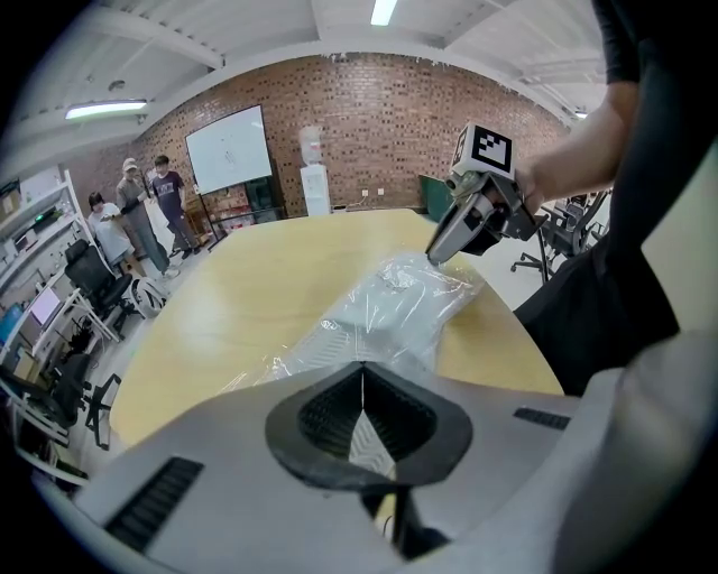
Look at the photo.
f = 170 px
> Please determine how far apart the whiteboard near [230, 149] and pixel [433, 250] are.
roughly 2.60 m
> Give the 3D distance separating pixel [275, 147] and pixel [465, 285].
I get 2.84 m.
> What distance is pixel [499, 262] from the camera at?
Maybe 1.57 m.
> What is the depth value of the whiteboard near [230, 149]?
1.44 m from the camera.
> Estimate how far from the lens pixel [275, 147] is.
Looks like 1.87 m.
